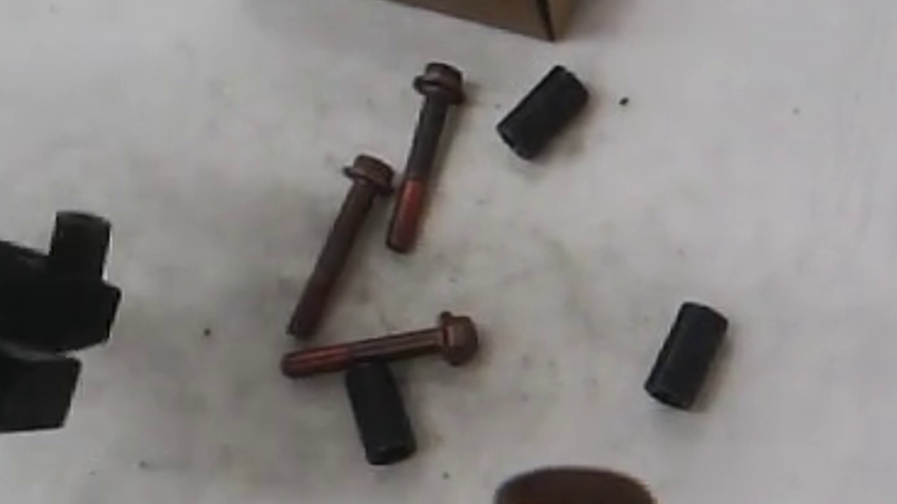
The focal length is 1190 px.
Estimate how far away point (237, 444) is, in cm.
44.0
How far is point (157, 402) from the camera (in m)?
0.45
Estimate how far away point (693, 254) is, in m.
0.43
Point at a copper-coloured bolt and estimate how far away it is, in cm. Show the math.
Position in the image: (452, 339)
Edge pixels: (289, 353), (479, 336)
Size in the image = sqrt((479 - 289)^2 + (353 - 336)^2) = 191 px
Physical size ≈ 7.3 cm
Depth = focal length * physical size / size in the image = 1190 * 7.3 / 191 = 45.5 cm
